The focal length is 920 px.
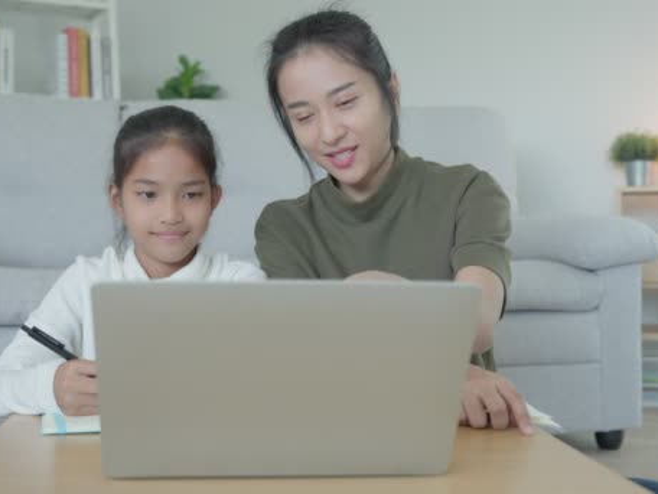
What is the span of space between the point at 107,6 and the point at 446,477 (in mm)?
3120

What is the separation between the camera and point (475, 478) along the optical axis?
60 centimetres

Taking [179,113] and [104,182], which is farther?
[104,182]

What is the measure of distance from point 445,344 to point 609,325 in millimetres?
1880

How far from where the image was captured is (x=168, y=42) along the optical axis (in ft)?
12.1

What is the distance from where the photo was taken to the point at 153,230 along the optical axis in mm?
1162

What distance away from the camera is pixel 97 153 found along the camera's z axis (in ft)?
8.43

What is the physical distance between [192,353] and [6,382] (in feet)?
1.37

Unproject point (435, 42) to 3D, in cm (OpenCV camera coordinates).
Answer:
(42, -80, 362)

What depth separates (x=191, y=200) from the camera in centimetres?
118

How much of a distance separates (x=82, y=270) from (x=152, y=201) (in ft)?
0.42

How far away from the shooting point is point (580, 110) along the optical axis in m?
3.54

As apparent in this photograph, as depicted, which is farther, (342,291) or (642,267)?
(642,267)

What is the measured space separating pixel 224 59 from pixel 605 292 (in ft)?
6.46

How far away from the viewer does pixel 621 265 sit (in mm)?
2310

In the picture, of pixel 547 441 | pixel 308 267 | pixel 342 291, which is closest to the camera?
pixel 342 291

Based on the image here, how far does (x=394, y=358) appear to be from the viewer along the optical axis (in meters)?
0.55

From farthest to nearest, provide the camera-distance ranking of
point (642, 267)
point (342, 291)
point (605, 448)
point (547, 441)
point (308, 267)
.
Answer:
point (642, 267) > point (605, 448) > point (308, 267) > point (547, 441) > point (342, 291)

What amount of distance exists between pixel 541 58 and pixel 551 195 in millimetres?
530

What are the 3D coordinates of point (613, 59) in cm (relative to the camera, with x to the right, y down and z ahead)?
(109, -71, 352)

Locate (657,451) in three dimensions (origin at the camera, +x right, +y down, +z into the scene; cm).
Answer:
(84, 52, 236)

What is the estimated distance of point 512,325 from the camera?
7.40 feet

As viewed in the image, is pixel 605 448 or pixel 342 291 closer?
pixel 342 291
